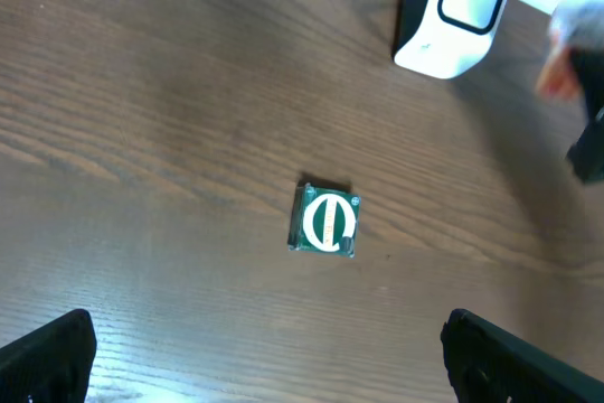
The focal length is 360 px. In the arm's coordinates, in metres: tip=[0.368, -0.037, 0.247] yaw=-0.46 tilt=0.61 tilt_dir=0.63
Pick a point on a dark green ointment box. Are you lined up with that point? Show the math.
Dark green ointment box: at (326, 208)
Where the gripper would land if lowered straight down: (179, 258)
Error right in the image ~ 0.137 m
Error up in the image ~ 0.049 m
Image right, in the arm's axes = (cos(yaw), sin(yaw)) = (cos(-0.46), sin(-0.46)) = (0.896, -0.444)
Image up, in the arm's axes = (-sin(yaw), cos(yaw)) = (0.444, 0.896)
Move = error right * image right + error up * image up = 0.137 * (0.896, -0.444) + 0.049 * (0.444, 0.896) = (0.145, -0.017) m
Target = tip + move = (0.368, -0.037) + (0.145, -0.017) = (0.513, -0.054) m
Distance to move = sqrt(0.145**2 + (-0.017)**2) = 0.146 m
Lined up (within 0.02 m)? 0.146 >= 0.02, so no
